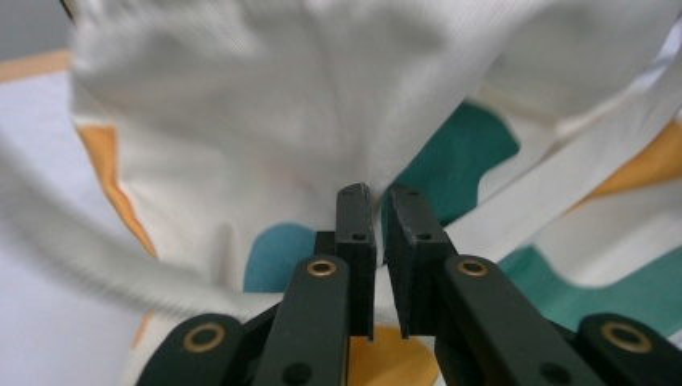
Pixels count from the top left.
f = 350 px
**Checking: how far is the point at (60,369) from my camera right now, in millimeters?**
172 millimeters

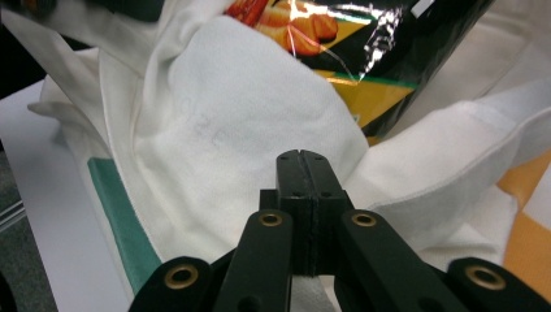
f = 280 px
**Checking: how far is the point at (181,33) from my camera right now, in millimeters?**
155 millimeters

